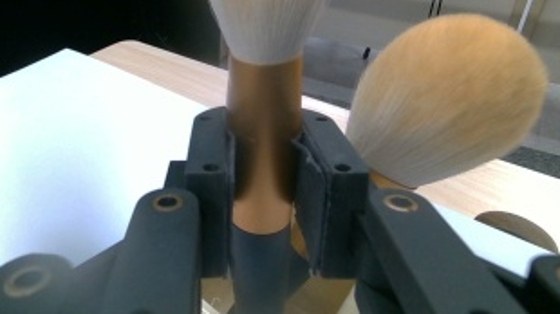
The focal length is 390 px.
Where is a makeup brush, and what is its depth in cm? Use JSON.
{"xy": [450, 94], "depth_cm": 10.1}
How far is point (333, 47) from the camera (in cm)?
184.5
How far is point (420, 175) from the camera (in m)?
0.117
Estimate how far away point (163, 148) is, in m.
0.350
